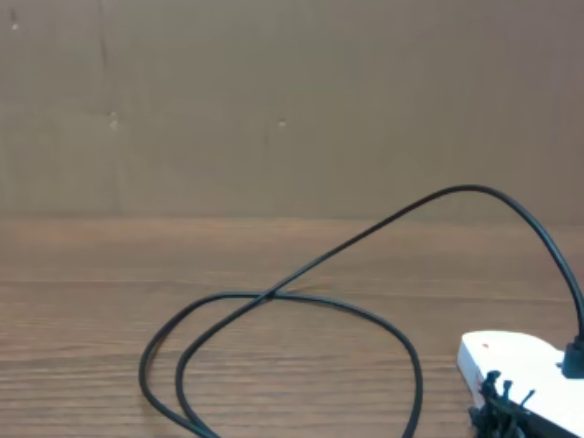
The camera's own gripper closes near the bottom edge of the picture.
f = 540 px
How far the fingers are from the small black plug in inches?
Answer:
11
